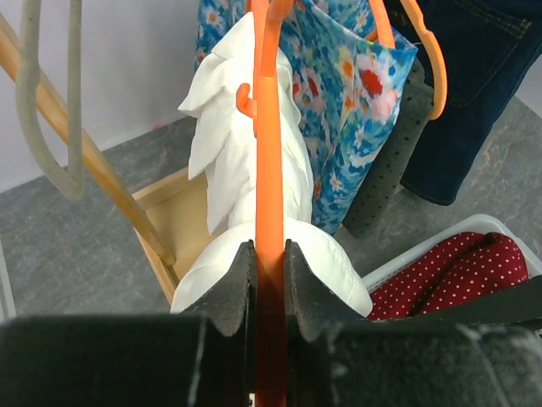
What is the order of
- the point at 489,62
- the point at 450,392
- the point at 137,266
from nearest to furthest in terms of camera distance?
1. the point at 450,392
2. the point at 489,62
3. the point at 137,266

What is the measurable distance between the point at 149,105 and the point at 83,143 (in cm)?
42.9

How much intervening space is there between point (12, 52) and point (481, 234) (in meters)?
0.577

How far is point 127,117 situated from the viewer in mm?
744

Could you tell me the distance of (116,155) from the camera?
2.476ft

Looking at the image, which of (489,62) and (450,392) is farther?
(489,62)

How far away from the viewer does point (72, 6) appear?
536mm

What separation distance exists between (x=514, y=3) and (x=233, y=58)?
29.9 centimetres

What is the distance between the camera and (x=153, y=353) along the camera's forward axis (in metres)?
0.032

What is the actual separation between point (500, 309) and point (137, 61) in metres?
0.677

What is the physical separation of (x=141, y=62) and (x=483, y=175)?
2.303ft

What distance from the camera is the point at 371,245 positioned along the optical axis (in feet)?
2.127

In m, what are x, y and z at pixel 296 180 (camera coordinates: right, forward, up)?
(0.020, 0.283, 0.018)

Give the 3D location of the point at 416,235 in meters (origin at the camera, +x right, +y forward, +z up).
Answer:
(0.269, 0.655, -0.059)

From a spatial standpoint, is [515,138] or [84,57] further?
[515,138]

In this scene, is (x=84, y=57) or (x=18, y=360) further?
(x=84, y=57)

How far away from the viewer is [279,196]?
0.137 metres

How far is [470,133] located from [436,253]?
6.77 inches

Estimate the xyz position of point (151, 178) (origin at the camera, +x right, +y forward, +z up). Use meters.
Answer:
(-0.240, 0.725, 0.050)

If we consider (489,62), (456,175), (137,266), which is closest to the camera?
(489,62)

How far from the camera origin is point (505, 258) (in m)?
0.436

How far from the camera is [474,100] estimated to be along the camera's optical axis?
447 millimetres

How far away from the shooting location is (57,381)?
0.031 meters
